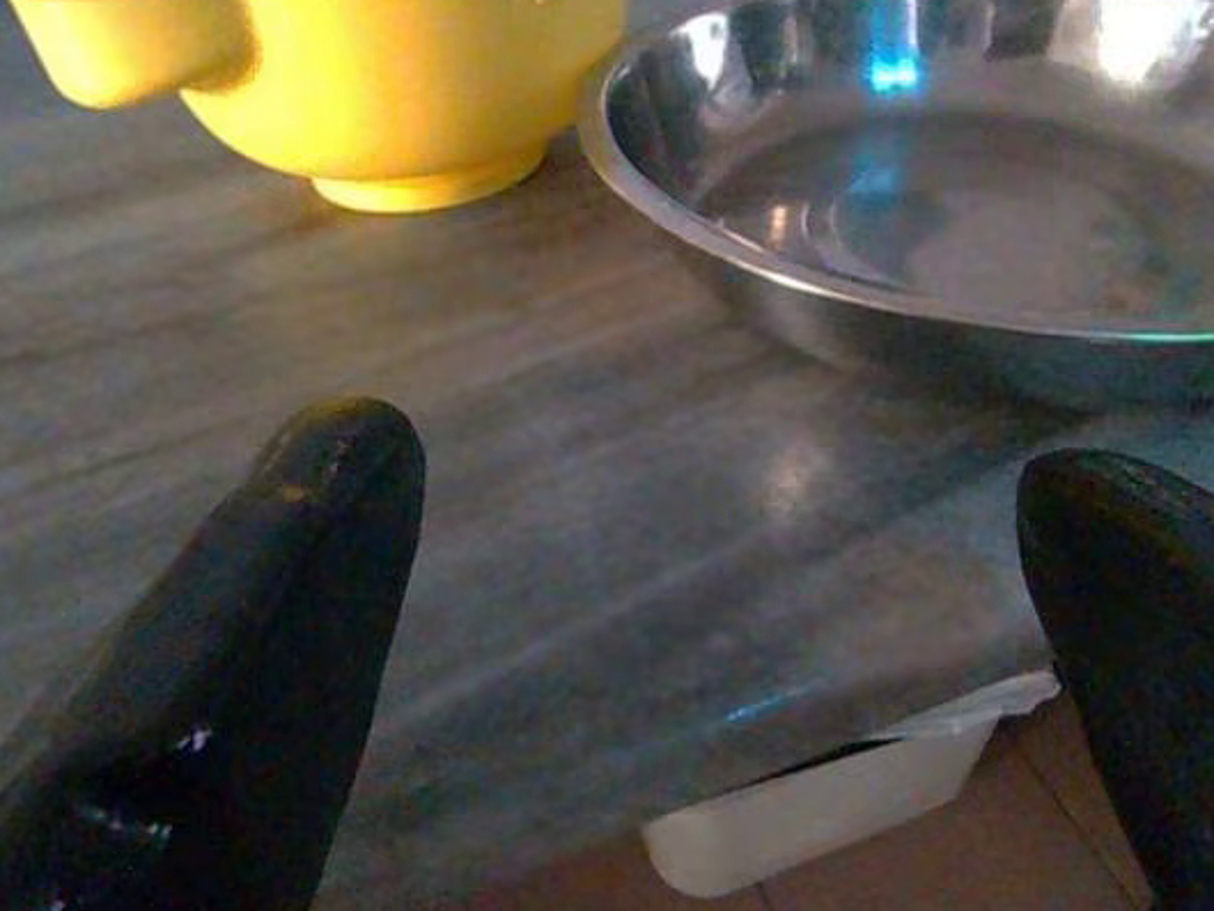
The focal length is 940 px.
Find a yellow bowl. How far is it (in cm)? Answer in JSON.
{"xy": [363, 47], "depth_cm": 16.2}
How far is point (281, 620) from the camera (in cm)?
6.6
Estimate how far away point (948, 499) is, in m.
0.13
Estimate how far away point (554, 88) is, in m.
0.19
